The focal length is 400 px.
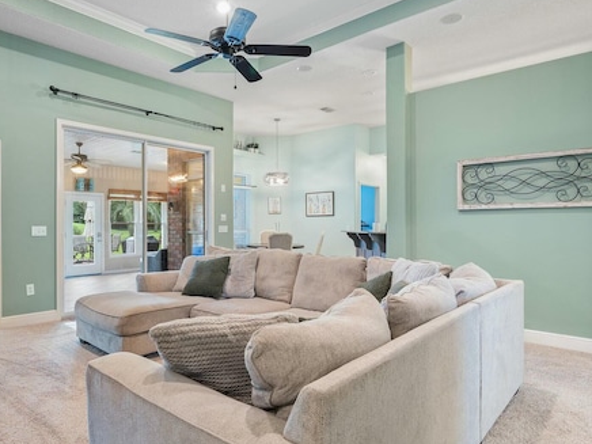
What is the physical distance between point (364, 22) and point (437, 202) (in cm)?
213

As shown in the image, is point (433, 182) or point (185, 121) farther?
point (185, 121)

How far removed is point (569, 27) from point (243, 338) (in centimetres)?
505

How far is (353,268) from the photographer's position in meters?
3.23

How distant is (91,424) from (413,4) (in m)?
4.34

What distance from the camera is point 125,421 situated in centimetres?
124

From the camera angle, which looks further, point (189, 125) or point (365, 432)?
point (189, 125)

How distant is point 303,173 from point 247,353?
8.34 meters

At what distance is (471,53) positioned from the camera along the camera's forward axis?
16.9ft

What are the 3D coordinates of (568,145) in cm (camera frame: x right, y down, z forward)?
(251, -71, 416)

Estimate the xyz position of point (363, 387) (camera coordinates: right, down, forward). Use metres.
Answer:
(0.17, 0.43, 1.08)

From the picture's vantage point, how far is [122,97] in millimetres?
5020

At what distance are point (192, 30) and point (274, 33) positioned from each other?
99 cm

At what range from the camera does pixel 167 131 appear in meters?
5.57

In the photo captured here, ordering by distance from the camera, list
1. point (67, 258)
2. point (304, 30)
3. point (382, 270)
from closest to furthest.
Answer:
point (382, 270)
point (304, 30)
point (67, 258)

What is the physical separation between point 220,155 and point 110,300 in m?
3.54

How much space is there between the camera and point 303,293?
10.9ft

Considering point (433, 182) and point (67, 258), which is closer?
point (433, 182)

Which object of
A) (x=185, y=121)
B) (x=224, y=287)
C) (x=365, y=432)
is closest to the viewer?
(x=365, y=432)

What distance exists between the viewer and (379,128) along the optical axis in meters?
8.89

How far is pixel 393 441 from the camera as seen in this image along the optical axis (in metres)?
1.22

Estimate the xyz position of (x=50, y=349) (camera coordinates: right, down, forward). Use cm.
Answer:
(-215, 112, 326)

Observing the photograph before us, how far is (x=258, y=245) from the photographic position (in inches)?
313
